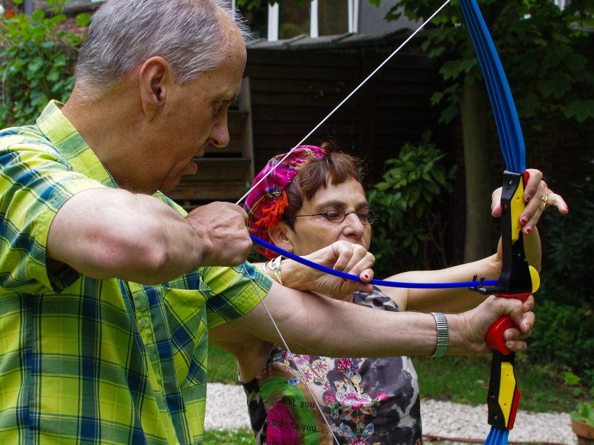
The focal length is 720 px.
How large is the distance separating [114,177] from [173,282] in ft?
0.86

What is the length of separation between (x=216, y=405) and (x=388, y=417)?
311 cm

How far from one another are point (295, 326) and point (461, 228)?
6100 mm

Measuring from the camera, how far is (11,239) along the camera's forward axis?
40.3 inches

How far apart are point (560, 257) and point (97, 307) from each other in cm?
530

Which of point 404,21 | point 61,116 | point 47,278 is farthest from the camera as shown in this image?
point 404,21

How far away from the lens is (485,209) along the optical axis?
562 cm

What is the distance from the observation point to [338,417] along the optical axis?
5.89 ft

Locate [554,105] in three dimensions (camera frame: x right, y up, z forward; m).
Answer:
(1.98, 0.90, 5.43)

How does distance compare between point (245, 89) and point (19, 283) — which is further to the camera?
point (245, 89)

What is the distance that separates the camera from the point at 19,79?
6.96 meters

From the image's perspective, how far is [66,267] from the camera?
106cm

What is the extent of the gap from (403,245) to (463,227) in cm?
139

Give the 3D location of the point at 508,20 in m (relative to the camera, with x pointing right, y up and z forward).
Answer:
(1.49, 1.42, 4.95)

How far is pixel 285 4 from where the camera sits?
10.6 m

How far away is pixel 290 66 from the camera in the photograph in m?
6.90

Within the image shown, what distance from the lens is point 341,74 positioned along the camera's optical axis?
7050 mm

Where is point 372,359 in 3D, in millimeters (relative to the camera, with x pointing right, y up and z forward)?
(200, -360, 1887)

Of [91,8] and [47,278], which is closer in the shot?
[47,278]

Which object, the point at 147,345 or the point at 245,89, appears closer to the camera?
the point at 147,345

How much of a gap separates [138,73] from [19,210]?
31 cm

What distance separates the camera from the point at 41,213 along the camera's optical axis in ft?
3.24

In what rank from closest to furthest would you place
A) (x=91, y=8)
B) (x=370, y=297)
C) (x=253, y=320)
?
1. (x=253, y=320)
2. (x=370, y=297)
3. (x=91, y=8)
